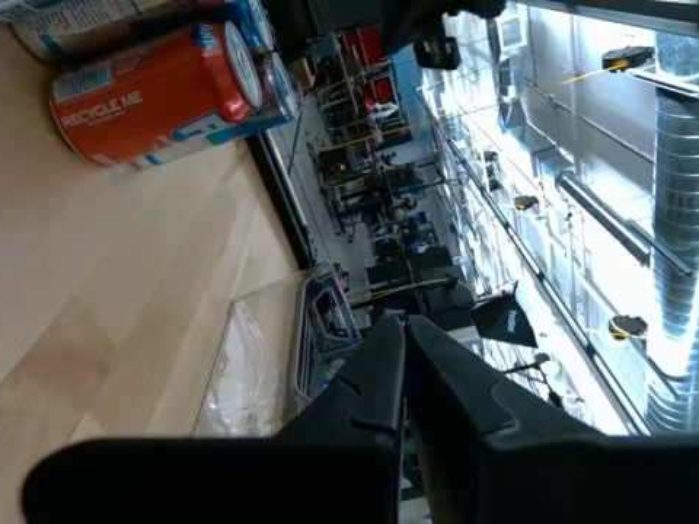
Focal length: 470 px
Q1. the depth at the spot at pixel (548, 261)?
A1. approx. 4.99 meters

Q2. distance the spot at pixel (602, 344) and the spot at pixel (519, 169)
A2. approx. 1.90 meters

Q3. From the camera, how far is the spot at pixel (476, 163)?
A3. approx. 5.03 meters

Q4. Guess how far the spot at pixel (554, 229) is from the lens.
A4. approx. 4.78 meters

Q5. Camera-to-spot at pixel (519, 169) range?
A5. approx. 4.97 meters

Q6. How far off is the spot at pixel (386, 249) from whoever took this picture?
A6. approx. 4.83 meters

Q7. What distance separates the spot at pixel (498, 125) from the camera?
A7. approx. 4.93 meters

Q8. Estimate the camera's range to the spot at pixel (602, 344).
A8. approx. 4.48 meters

